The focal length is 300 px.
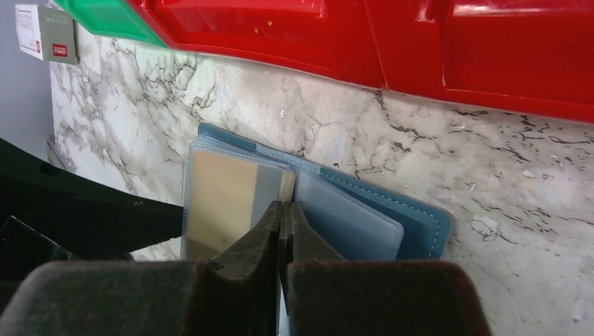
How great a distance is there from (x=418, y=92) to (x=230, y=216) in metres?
0.12

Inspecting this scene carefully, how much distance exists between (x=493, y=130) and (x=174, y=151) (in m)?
0.21

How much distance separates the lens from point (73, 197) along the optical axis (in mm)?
140

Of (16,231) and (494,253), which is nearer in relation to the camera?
(494,253)

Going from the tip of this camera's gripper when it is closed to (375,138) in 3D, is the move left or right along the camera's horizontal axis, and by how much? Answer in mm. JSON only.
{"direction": "right", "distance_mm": 37}

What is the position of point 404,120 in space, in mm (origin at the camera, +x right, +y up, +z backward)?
(39, 18, -112)

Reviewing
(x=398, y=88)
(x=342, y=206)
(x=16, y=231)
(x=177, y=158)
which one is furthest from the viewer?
(x=177, y=158)

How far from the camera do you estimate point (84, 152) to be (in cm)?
39.3

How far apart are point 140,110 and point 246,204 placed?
0.555 ft

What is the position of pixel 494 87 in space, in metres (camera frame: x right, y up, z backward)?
(0.041, 0.017, -0.063)

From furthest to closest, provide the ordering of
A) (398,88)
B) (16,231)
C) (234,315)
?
(16,231)
(398,88)
(234,315)

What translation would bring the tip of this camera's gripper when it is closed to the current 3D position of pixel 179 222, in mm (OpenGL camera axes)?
(-60, -11, -19)

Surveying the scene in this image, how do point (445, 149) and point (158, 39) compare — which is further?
point (158, 39)

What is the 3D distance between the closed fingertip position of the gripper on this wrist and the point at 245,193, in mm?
21

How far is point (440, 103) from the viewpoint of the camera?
10.3cm

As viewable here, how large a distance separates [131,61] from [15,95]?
366mm

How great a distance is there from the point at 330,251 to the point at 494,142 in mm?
62

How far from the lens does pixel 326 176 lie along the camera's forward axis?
0.450 feet

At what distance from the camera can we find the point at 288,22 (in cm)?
8.6

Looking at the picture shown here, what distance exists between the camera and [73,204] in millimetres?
141

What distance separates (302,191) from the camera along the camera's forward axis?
14.4 cm

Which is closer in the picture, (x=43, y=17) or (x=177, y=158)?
(x=177, y=158)

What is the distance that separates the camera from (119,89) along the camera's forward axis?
0.28m

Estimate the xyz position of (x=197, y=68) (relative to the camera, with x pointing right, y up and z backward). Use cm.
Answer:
(-6.5, 6.5, -19.5)

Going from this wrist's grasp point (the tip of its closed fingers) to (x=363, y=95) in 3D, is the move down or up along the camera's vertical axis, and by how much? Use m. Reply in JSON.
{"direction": "up", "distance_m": 0.048}

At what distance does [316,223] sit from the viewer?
139 mm

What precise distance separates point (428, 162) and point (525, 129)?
0.03 m
